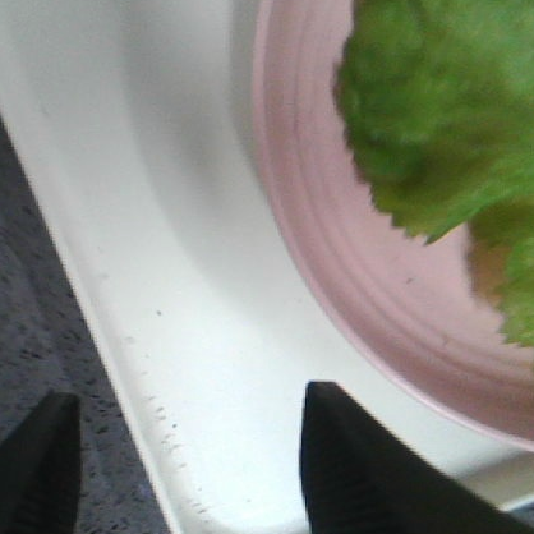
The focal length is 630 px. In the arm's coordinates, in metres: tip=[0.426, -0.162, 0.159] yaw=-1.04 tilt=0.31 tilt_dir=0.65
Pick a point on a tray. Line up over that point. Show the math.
Tray: pixel (120, 90)
Going straight down, the gripper lands at: (193, 339)
Offset right in the image ≈ -0.026 m
Offset up in the image ≈ 0.082 m
Image right, in the arm's axes = (cos(yaw), sin(yaw)) = (cos(-1.04), sin(-1.04)) = (0.506, -0.862)
Image up, in the arm's axes = (-sin(yaw), cos(yaw)) = (0.862, 0.506)
Move = offset right × image right + offset up × image up = -0.026 × (0.506, -0.862) + 0.082 × (0.862, 0.506) = (0.058, 0.064) m
New position = tip + move = (0.426, -0.162) + (0.058, 0.064) = (0.484, -0.098) m
Length of the move = √(0.058² + 0.064²) = 0.086 m
Already lined up (within 0.02 m)? 0.086 ≥ 0.02, so no
